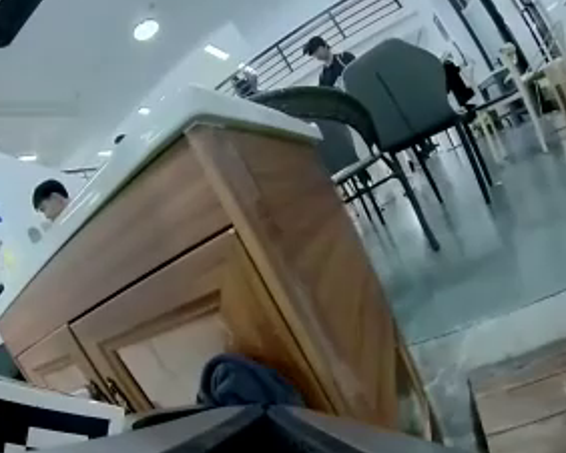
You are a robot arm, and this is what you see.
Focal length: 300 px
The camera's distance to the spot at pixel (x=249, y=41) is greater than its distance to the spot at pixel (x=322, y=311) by 545.2 cm.
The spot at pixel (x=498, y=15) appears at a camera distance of 299.2 cm.
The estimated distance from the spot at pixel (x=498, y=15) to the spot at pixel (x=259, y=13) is 428.8 cm.
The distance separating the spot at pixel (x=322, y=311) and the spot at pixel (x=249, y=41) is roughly 669.1 cm.
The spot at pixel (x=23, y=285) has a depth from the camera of 32.8 cm.
